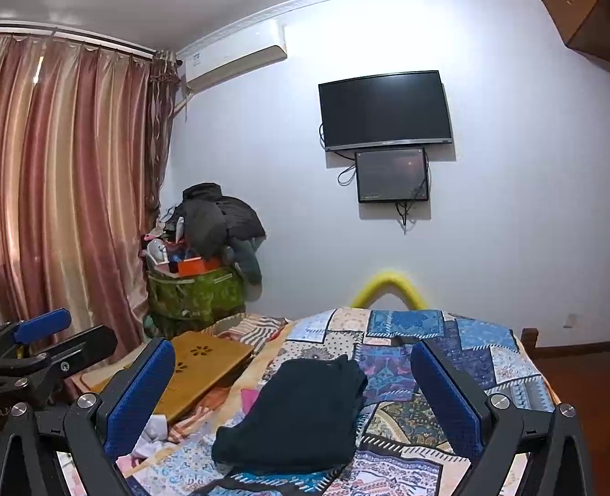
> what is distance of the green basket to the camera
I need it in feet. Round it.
roughly 5 feet
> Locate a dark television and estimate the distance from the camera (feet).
(386, 109), 5 feet
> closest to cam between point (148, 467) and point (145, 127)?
point (148, 467)
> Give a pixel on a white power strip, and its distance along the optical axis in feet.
not in view
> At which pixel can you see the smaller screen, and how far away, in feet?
(392, 174), 5 feet
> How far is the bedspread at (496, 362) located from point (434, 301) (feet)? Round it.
roughly 3 feet
